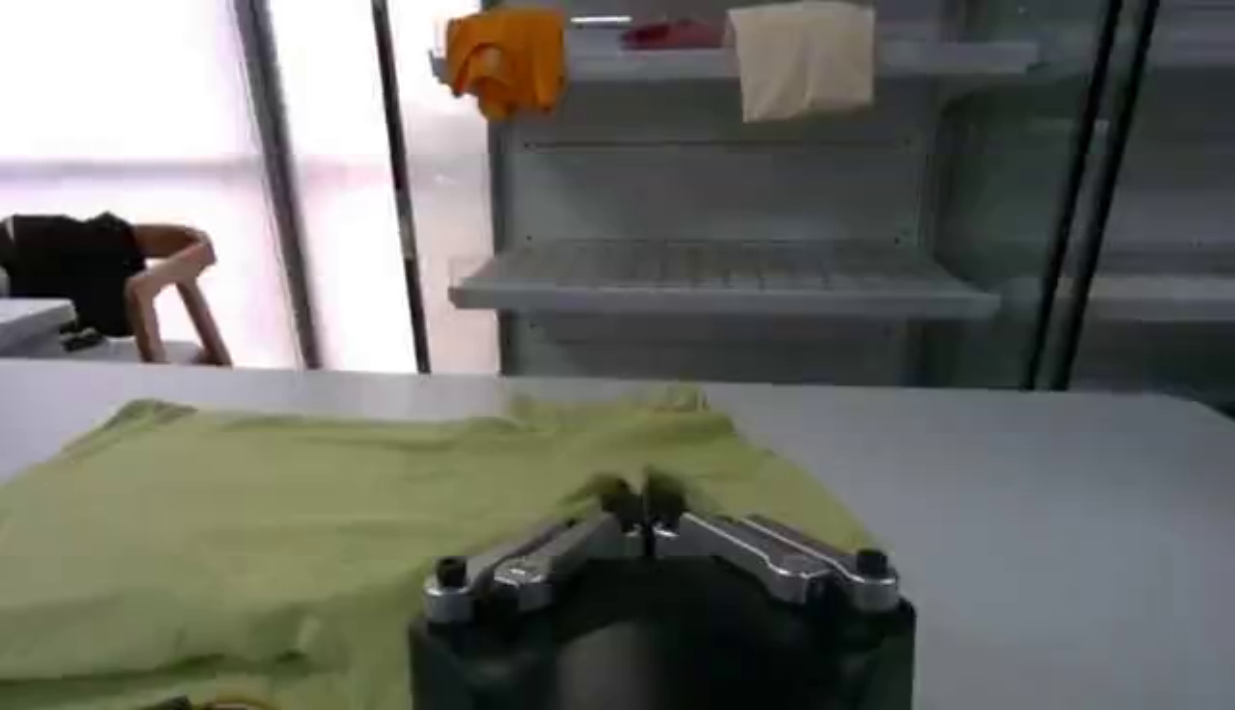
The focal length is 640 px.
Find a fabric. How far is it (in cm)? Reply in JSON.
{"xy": [803, 43], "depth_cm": 90.9}
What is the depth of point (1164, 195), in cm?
123.1
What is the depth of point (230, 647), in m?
0.270
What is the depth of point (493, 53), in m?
0.948
